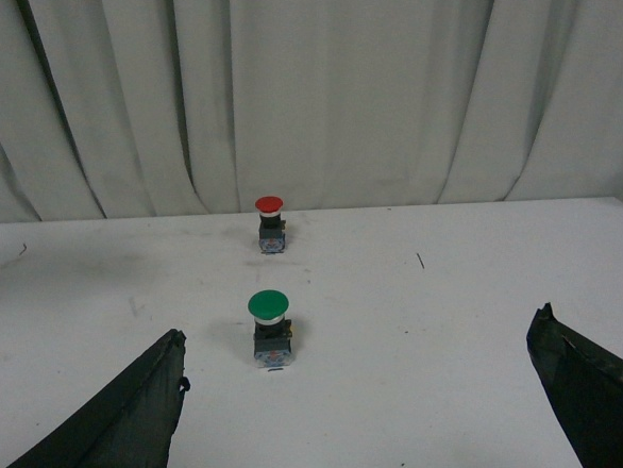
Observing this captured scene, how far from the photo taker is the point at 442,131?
0.65 meters

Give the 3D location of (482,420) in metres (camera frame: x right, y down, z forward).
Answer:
(0.152, 0.166, 0.375)

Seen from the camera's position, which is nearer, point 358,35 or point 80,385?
point 80,385

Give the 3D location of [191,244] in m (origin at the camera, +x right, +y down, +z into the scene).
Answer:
(-0.182, 0.015, 0.641)

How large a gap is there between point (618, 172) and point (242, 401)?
712 millimetres

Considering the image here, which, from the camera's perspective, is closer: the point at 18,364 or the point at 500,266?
the point at 18,364

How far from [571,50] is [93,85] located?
661 millimetres

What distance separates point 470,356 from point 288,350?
0.19m

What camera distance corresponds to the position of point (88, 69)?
1.872ft

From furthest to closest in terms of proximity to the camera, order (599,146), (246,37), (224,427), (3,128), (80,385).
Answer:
(599,146), (3,128), (246,37), (80,385), (224,427)

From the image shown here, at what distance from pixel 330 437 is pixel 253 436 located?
67 mm

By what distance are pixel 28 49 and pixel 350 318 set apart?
55.2 centimetres

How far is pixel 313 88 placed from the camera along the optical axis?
1.955 ft

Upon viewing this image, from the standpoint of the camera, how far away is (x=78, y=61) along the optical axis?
562 mm

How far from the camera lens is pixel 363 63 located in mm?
581

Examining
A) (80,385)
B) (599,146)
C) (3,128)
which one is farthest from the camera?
(599,146)

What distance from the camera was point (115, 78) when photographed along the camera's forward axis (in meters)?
0.58

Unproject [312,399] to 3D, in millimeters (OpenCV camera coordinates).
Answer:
(0, 156, 397)

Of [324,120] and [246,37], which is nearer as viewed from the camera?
[246,37]

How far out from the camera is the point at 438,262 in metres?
0.58

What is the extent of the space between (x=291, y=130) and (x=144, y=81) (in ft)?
0.70

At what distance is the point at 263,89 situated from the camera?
1.936 ft

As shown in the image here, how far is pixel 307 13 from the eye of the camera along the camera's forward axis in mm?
541
